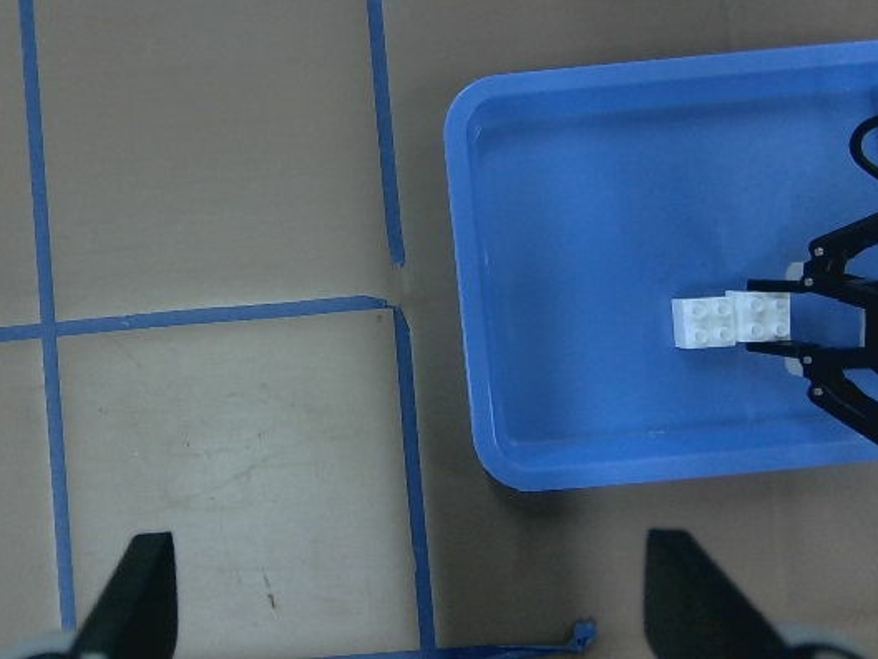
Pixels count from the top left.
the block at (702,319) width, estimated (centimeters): 3.7
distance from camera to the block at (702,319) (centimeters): 49.7
